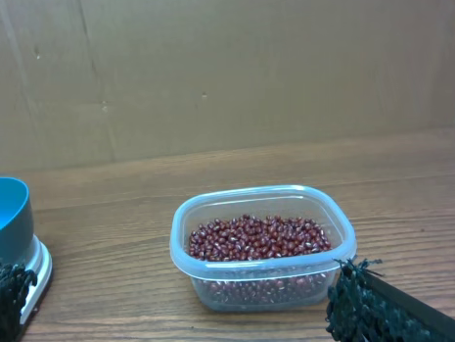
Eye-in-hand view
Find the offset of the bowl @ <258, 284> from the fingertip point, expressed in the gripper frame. 6.0 cm to the right; 12.3 cm down; 12.0 cm forward
